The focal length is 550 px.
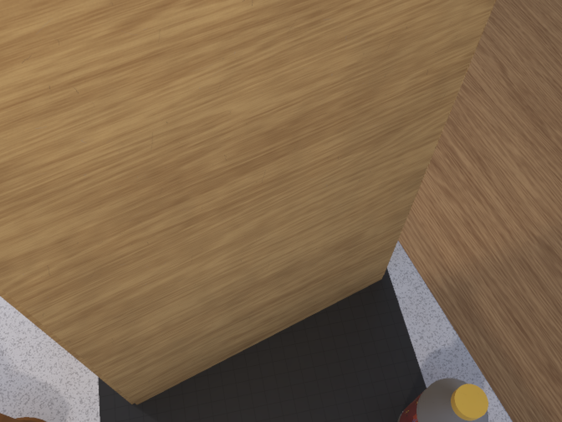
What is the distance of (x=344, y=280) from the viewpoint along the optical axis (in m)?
0.679

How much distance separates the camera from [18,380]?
69.1 centimetres

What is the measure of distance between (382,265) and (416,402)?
0.604 ft

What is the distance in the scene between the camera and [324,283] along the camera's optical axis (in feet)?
2.141

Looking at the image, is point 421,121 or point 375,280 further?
point 375,280

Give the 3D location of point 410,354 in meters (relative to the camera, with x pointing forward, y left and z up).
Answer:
(0.707, -0.165, -0.184)

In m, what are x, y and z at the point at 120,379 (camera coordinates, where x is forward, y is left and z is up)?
(0.578, 0.169, -0.178)

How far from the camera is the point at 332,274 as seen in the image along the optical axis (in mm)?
639

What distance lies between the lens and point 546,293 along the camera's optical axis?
1471 mm

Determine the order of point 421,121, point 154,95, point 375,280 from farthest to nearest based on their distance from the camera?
point 375,280 → point 421,121 → point 154,95

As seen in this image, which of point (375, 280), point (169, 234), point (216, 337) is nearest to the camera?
point (169, 234)

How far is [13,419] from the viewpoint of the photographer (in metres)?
0.540

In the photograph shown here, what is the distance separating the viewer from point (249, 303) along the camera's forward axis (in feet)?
1.915

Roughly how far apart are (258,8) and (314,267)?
366mm

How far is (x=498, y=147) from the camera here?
170.8cm

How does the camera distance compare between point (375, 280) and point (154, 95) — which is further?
point (375, 280)

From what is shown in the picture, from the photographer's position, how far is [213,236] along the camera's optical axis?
0.427m

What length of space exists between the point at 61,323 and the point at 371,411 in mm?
408

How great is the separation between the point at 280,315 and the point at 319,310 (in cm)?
8.4

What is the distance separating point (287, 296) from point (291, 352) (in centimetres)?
11.8

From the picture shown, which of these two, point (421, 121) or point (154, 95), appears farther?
point (421, 121)

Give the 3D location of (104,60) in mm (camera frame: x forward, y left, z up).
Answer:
(247, 79, 67)

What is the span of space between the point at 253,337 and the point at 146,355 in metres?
0.163
